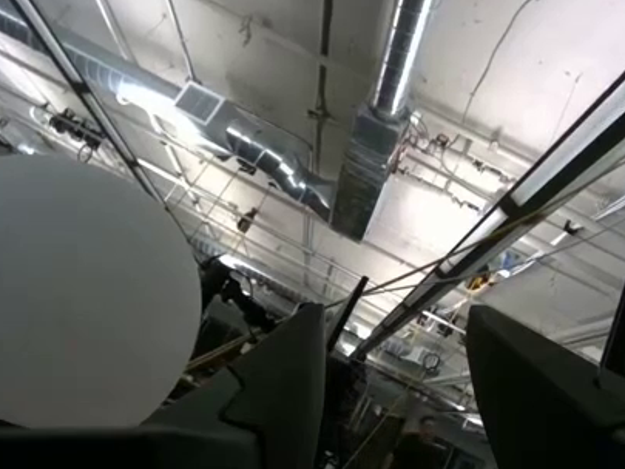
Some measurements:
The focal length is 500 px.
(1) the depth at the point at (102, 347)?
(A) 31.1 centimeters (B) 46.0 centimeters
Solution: A
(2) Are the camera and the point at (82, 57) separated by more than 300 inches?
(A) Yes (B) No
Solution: B
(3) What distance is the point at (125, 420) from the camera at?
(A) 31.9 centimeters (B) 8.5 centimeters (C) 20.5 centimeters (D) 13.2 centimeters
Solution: A
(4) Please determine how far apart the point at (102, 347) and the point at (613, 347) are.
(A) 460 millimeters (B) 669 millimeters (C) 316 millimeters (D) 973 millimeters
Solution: B
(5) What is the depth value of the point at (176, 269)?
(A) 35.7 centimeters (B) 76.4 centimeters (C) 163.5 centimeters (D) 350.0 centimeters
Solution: A
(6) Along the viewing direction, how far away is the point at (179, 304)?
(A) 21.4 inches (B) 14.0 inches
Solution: B
